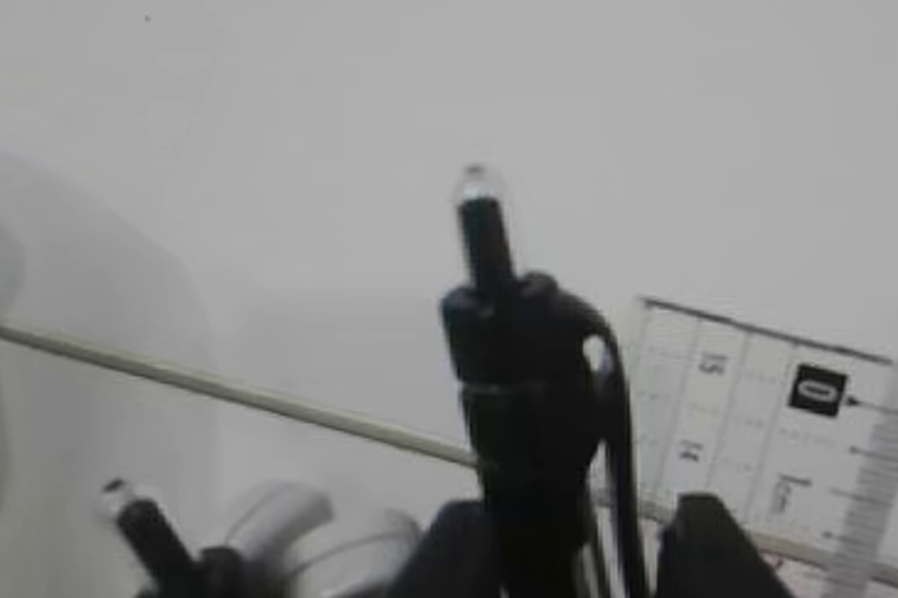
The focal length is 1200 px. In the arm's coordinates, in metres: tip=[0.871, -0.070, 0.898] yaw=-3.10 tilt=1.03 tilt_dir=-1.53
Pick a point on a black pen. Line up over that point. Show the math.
Black pen: at (515, 362)
Spot straight below the gripper: (572, 533)
Gap right in the image ≈ -0.005 m
Gap up in the image ≈ 0.006 m
Image right, in the arm's axes = (cos(yaw), sin(yaw)) = (cos(-3.10), sin(-3.10)) = (-0.999, -0.042)
Image up, in the arm's axes = (-sin(yaw), cos(yaw)) = (0.042, -0.999)
Move = gap right · image right + gap up · image up = -0.005 · (-0.999, -0.042) + 0.006 · (0.042, -0.999) = (0.005, -0.006) m
Target = tip + move = (0.871, -0.070) + (0.005, -0.006) = (0.876, -0.076) m
Distance to move = √(0.005² + (-0.006)²) = 0.008 m
Lined up before moving (within 0.02 m)? 0.008 < 0.02, so yes
